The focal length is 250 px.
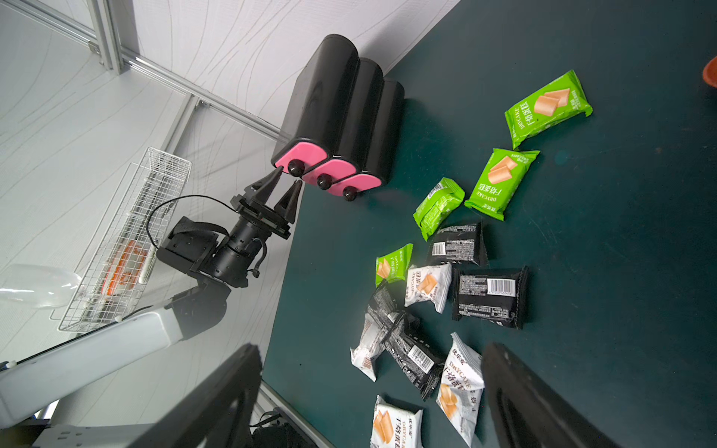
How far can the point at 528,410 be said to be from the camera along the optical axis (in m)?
0.064

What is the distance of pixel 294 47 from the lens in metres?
0.657

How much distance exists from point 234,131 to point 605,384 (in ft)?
3.374

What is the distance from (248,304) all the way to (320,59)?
698 mm

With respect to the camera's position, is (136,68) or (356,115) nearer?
(356,115)

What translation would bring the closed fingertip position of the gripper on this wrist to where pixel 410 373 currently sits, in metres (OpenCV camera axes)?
(0.052, 0.118, 0.199)

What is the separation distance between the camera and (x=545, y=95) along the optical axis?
0.273m

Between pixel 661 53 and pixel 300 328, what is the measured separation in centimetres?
66.2

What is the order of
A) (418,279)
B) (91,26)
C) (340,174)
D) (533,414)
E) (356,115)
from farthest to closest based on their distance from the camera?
(91,26)
(340,174)
(356,115)
(418,279)
(533,414)

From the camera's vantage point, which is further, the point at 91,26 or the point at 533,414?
the point at 91,26

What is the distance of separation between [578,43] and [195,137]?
949 mm

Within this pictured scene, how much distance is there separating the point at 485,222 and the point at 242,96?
853 millimetres

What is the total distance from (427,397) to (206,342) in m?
0.709

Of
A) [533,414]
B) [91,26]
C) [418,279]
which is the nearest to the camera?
[533,414]

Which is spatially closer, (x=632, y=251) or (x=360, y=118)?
(x=632, y=251)

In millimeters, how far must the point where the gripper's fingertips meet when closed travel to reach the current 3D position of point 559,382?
207

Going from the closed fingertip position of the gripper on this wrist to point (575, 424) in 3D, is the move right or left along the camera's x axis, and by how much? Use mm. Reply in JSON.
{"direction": "right", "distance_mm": 45}

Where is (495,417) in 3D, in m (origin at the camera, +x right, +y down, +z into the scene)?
(0.043, 0.061, 0.083)

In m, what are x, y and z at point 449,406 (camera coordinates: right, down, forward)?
(0.085, 0.176, 0.254)

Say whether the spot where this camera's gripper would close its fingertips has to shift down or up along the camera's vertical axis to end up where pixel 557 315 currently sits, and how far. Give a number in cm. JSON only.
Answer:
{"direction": "down", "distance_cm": 2.8}

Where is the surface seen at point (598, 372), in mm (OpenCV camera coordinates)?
(177, 109, 190)

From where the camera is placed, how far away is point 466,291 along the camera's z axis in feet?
0.913

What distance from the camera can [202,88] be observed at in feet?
2.689

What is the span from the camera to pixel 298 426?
47.3cm

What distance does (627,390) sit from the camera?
176mm

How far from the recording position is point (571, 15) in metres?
0.291

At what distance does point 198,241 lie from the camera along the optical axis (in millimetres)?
398
